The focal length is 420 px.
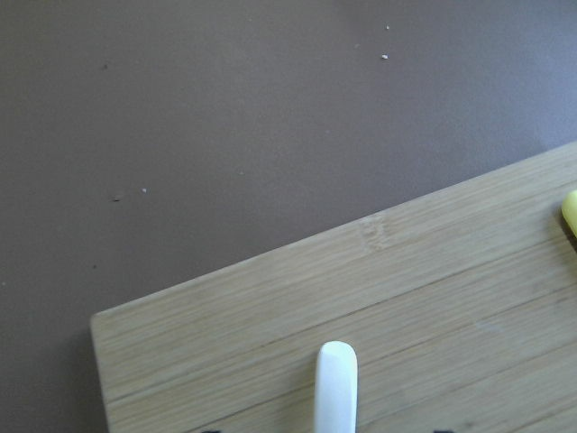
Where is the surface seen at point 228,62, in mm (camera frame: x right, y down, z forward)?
(-39, -98, 268)

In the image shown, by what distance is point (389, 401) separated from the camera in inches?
7.05

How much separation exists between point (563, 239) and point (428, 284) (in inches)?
2.72

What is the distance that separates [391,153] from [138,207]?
14.7 cm

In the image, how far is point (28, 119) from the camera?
260mm

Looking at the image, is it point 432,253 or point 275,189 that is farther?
point 275,189

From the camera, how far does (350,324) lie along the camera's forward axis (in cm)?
19.1

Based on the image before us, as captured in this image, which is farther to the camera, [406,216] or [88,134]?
[88,134]

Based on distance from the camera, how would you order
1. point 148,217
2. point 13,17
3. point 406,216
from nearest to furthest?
point 406,216 → point 148,217 → point 13,17

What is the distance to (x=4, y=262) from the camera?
22.8 centimetres

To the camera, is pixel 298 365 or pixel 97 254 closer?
pixel 298 365

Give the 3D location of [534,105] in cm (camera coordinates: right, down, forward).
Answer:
(14.5, -6.5, 24.6)

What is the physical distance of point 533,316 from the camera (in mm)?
188

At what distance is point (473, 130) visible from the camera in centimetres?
24.2

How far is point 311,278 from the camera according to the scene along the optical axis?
199 mm

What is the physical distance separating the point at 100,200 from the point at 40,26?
0.146 m

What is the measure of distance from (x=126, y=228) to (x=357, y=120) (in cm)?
14.7

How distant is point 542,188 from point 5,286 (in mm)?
284

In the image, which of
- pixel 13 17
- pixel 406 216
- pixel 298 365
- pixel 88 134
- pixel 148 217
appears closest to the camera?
pixel 298 365

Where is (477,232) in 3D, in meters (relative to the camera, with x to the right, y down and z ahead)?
(0.091, 0.008, 0.203)

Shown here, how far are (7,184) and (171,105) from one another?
10.6cm

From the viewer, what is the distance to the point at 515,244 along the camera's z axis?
200 millimetres

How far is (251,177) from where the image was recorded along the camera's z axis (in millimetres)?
239
